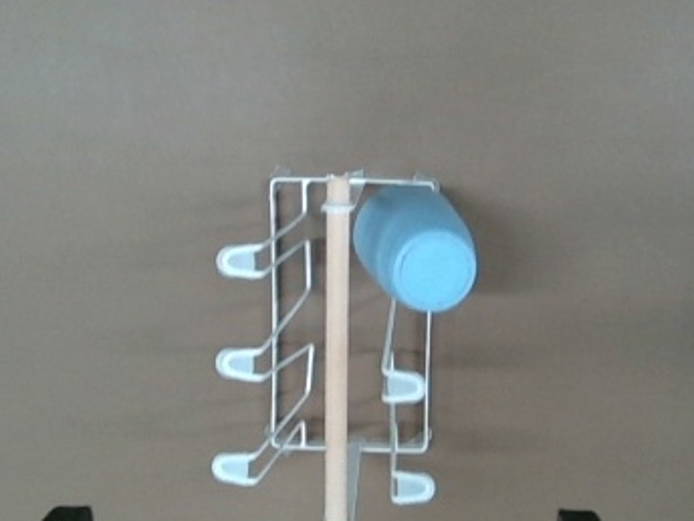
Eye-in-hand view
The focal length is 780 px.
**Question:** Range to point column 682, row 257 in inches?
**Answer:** Around 24.7 inches

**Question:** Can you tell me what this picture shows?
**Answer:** A blue cup hangs on a white wire rack with pale-tipped prongs and a light wooden post, against a plain brown background.

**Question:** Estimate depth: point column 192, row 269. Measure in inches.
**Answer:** Around 25.9 inches

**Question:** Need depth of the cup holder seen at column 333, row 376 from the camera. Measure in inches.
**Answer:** Around 19.0 inches

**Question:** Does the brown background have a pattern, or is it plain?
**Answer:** Plain, with soft shadows

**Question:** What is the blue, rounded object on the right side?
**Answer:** It looks like a blue cup hanging with its base facing outward.

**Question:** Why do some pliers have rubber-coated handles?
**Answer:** The coating makes them more comfortable and less slippery to grip.

